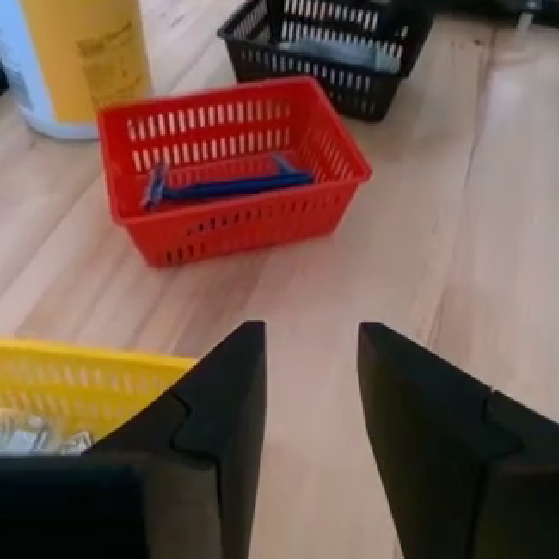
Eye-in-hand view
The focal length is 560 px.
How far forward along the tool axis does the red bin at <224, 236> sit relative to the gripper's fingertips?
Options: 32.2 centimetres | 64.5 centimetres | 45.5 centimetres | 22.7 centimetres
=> 22.7 centimetres
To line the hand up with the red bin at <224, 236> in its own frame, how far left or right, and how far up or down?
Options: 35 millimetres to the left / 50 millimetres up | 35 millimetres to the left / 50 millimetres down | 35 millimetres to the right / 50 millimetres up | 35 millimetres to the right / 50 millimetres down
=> 35 millimetres to the left / 50 millimetres down
